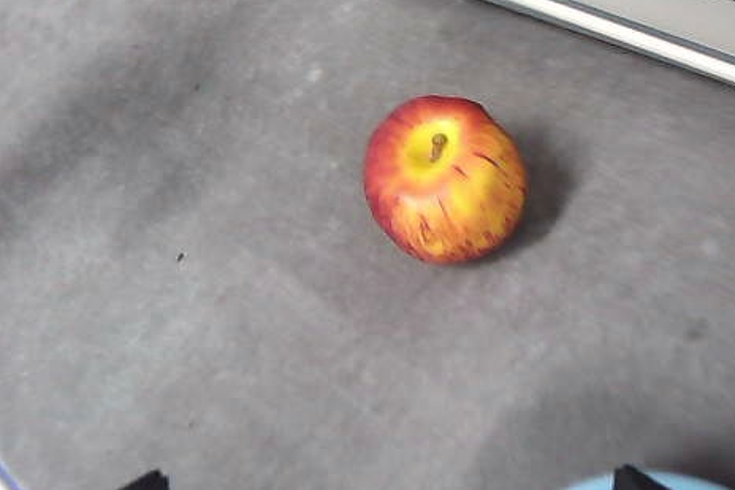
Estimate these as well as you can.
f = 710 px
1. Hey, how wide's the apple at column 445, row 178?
7.9 centimeters
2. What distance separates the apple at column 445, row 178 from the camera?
30.8 centimeters
